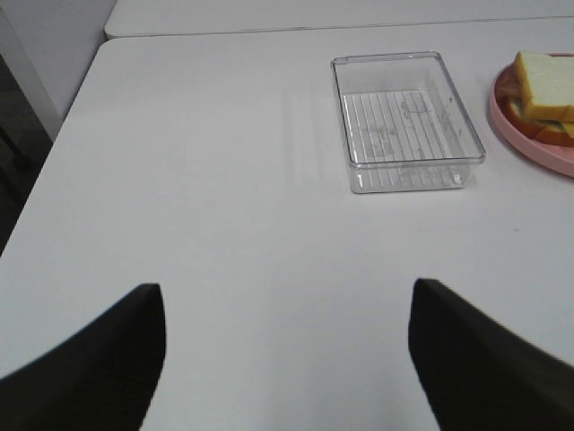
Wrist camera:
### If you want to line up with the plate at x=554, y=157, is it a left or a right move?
Right

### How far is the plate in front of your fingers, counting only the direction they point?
33.9 centimeters

